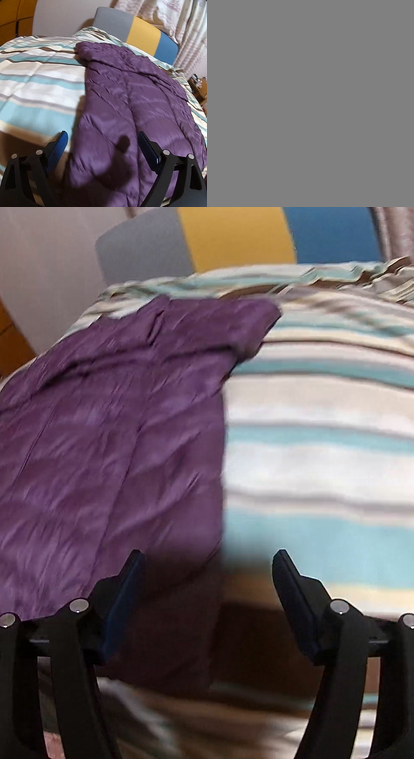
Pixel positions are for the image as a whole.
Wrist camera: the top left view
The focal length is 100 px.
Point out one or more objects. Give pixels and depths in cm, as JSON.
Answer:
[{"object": "headboard", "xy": [142, 34], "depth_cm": 80.9}, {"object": "bed", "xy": [27, 89], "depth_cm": 14.2}, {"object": "purple jacket", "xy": [135, 98], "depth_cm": 17.7}]

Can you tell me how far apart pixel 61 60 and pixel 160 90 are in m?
0.29

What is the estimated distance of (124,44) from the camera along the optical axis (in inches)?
32.19

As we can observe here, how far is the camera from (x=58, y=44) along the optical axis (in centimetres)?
30.6

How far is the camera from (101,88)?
0.17 meters

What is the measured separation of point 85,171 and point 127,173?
47mm

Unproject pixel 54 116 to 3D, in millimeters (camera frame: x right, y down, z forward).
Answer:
(-69, 18, 127)

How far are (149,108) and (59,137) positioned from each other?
6.02 inches

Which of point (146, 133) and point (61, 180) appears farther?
point (146, 133)

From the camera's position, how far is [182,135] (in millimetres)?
142

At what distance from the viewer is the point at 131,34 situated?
2.656 feet

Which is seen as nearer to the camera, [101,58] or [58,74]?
[58,74]

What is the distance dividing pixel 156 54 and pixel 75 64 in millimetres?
1108

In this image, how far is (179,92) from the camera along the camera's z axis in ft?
1.19

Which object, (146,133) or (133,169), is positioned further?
(146,133)

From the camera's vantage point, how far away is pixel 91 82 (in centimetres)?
17.8

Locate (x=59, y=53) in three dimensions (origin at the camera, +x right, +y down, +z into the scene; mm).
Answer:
(-135, -154, 257)

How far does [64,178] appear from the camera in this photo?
78 mm
